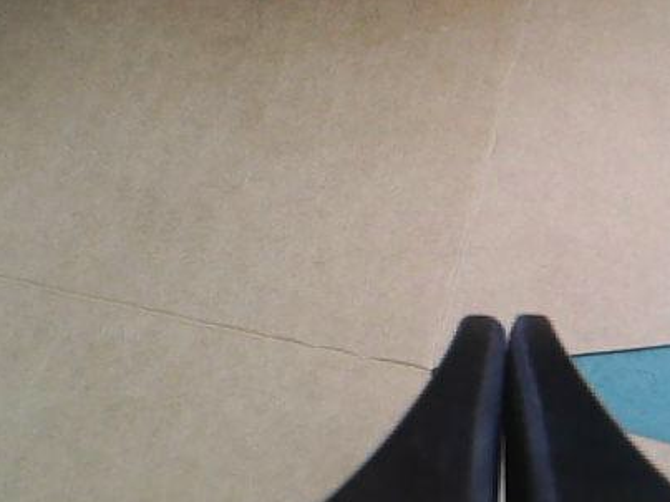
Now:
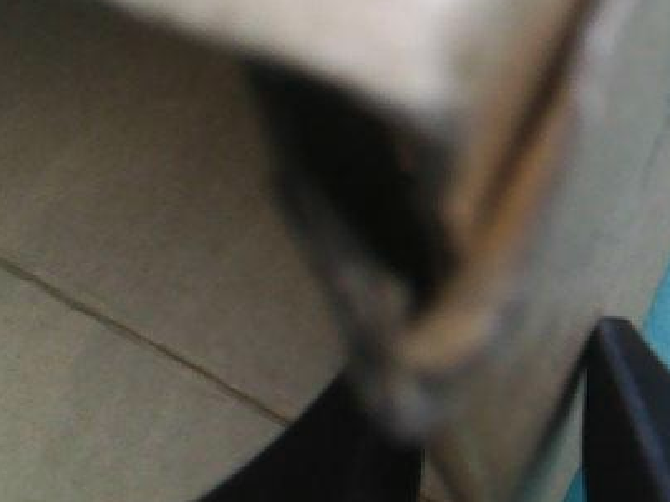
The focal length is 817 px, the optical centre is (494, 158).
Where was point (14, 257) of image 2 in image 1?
out of view
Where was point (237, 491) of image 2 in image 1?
on the gripper
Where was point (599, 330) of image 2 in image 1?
on the gripper
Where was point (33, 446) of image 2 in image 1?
out of view
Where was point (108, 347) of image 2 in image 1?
out of view
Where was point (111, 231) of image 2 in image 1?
out of view
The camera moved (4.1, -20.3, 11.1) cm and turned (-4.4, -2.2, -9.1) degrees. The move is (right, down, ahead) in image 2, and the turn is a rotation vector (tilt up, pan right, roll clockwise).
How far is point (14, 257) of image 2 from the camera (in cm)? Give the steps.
Match in image 1: out of view, so can't triangulate
Depth by eye ≈ 24.3 cm
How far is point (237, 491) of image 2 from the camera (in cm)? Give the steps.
Match in image 1: it moves with the camera, so can't triangulate
Depth by eye ≈ 7.4 cm
